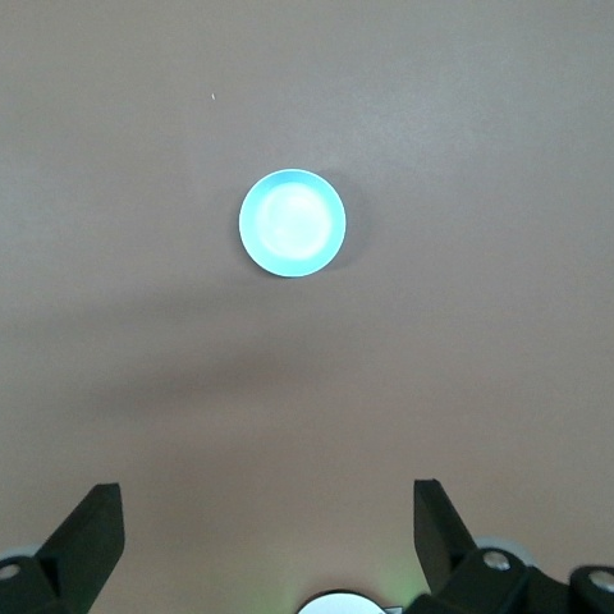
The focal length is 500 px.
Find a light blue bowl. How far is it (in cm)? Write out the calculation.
Position in the image: (293, 216)
Opposite edges: (292, 169), (292, 276)
Size in pixels = 276 - 169 = 107 px
Actual size ≈ 12.2 cm
Depth = focal length * actual size / size in pixels = 500 * 12.2 / 107 = 57.0 cm
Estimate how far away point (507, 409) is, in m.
0.64
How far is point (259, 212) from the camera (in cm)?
57.5
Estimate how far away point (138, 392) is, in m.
0.65
